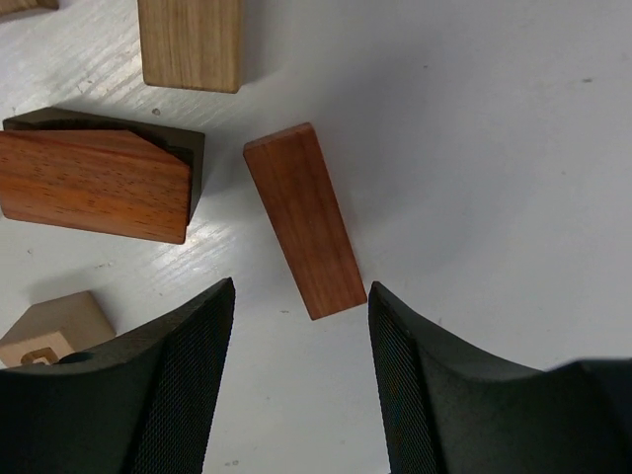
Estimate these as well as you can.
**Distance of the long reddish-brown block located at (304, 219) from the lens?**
165 mm

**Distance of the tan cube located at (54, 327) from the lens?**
165 mm

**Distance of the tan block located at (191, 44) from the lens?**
118 mm

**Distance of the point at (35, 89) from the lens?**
144 mm

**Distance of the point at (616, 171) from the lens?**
189 mm

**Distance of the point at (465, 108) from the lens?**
166 mm

